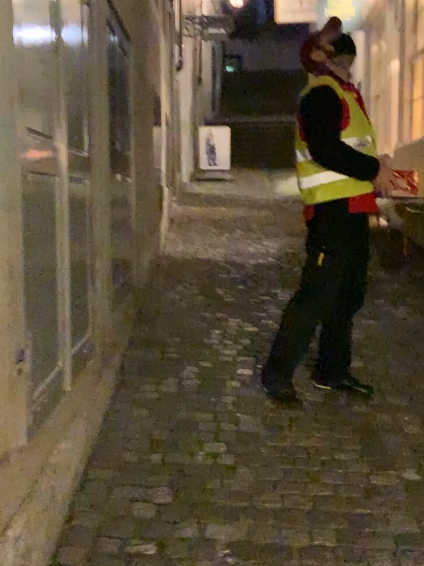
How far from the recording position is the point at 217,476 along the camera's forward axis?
2.83m

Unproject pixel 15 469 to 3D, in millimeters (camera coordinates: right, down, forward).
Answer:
(-476, 450, 1912)

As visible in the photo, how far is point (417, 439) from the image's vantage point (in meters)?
3.17

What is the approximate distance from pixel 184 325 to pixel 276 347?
1162 millimetres

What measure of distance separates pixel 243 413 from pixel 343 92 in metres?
1.48

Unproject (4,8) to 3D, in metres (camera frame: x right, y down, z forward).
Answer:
(-0.48, -0.63, 1.79)

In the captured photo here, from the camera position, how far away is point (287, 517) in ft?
8.39

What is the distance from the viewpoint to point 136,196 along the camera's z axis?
14.7 feet

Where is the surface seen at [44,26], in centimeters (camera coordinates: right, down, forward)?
(-48, -73, 221)

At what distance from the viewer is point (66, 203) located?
8.14 ft

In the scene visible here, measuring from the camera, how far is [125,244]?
4349 mm

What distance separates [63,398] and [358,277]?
1647mm

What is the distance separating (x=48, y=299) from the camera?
7.72 ft

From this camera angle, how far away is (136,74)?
4405 mm

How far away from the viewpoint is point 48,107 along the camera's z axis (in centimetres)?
228
